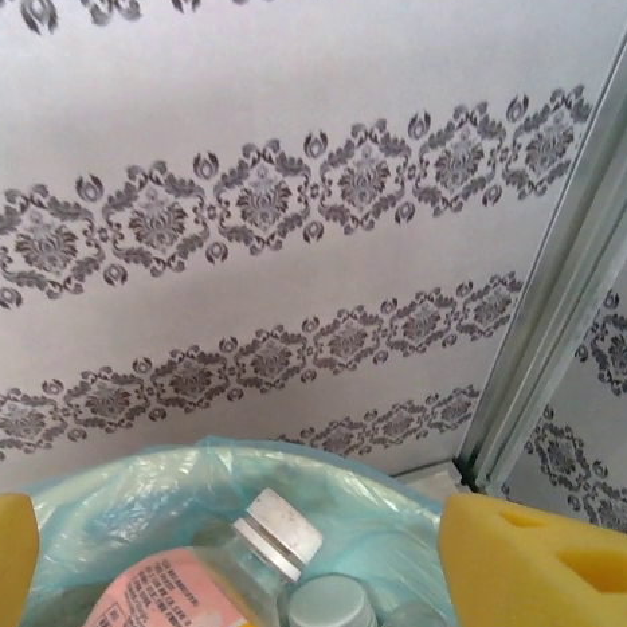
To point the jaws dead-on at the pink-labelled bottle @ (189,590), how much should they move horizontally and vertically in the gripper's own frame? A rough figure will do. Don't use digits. Two centimetres to the left; nine centimetres down
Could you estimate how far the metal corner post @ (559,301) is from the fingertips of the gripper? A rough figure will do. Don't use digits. Thirty-seven centimetres
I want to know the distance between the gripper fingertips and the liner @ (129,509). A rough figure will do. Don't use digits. Sixteen centimetres
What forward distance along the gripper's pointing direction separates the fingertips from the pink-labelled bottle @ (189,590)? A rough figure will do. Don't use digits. Five centimetres
